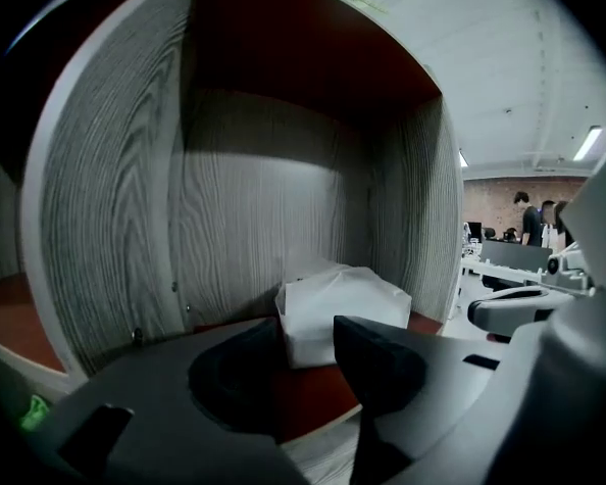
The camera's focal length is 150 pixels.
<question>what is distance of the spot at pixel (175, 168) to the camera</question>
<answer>about 0.100 meters</answer>
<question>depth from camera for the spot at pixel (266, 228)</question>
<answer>about 0.156 meters</answer>
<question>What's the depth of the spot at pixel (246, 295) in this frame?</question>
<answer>about 0.153 meters</answer>
